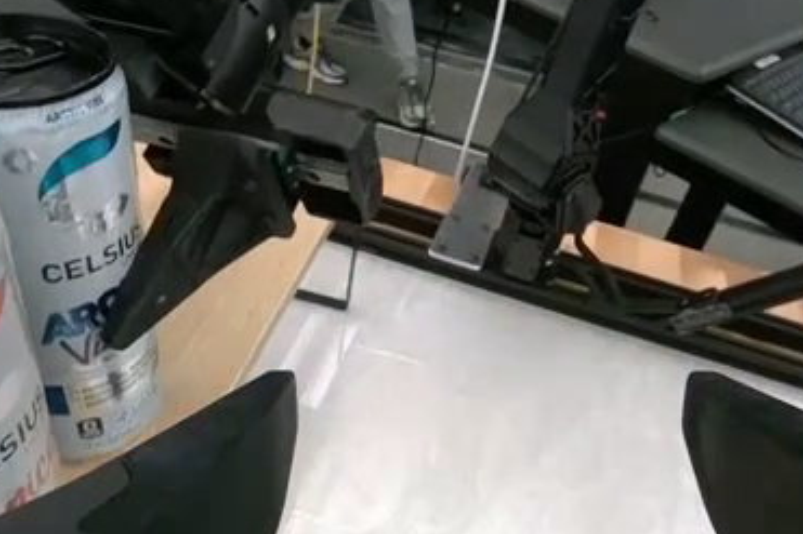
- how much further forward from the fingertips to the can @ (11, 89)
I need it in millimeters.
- 84 millimeters
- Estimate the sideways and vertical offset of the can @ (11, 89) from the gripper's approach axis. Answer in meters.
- 0.114 meters to the left, then 0.040 meters up
